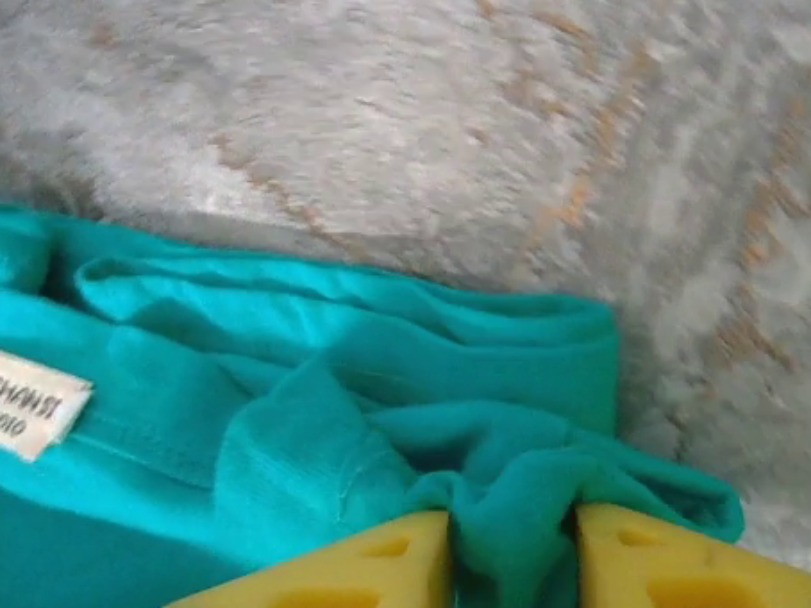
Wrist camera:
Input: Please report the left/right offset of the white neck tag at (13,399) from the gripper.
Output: 9.2 cm to the left or so.
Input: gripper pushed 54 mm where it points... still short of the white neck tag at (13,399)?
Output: no
